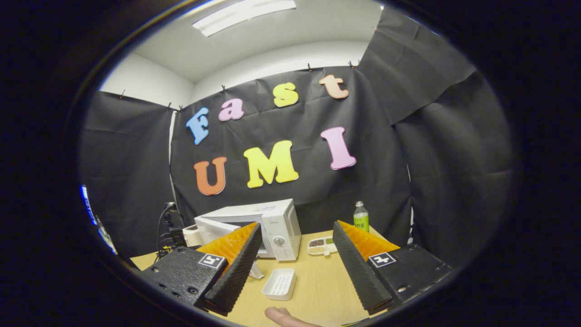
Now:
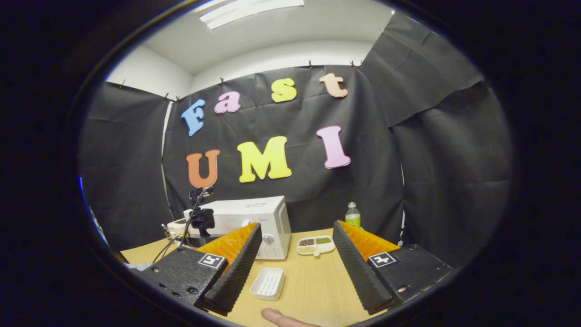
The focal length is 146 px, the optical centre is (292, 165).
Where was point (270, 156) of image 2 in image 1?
[277, 160]
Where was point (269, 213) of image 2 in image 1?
[279, 216]
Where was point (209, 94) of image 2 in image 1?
[212, 102]
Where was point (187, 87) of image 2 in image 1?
[189, 96]
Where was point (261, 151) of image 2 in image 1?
[267, 156]
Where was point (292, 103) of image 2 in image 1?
[295, 107]
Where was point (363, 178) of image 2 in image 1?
[370, 177]
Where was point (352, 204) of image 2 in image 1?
[359, 203]
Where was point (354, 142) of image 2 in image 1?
[359, 142]
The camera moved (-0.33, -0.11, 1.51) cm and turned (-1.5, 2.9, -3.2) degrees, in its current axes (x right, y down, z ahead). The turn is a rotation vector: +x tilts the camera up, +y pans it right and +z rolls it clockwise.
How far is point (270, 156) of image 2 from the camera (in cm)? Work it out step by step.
Same point in image 1: (277, 160)
Lens distortion: small
Corrected for the turn = (277, 160) rotated by (1.5, -2.9, 3.2) degrees = (270, 155)
Shift in y = 155 - 156 = -1 px, too small to triangulate
Depth ≈ 90.3 cm
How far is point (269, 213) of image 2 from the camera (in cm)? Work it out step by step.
Same point in image 1: (279, 216)
Lens distortion: too large to triangulate
Depth ≈ 46.0 cm
